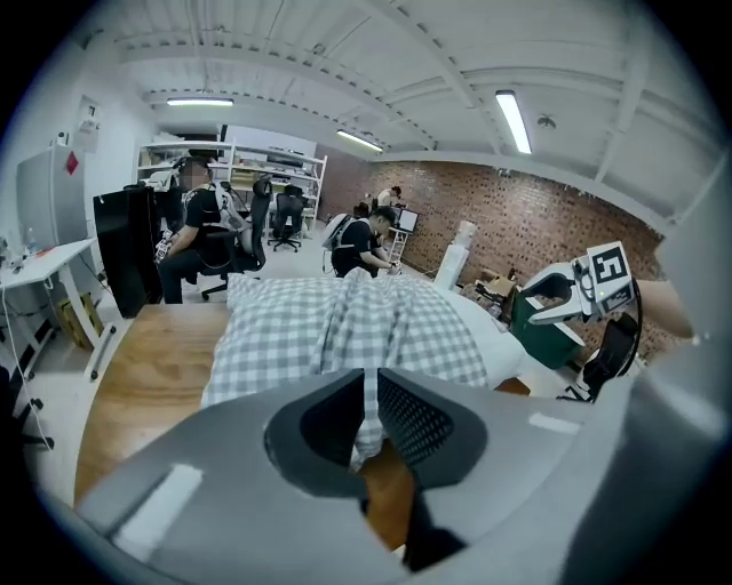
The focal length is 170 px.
> Kindly provide the distance between point (x=484, y=290) and point (x=307, y=261). (Unit: metres) Tell me briefly.
Roughly 2.86 m.
> Estimate the distance that separates point (x=423, y=205) and point (x=524, y=327). (Unit: metres) Tell me briefly.
approx 2.95 m
> Along the viewing direction, how far away is point (x=524, y=327)? (Unit: metres) Answer in a sentence.
The camera is 1.86 m from point (x=524, y=327).
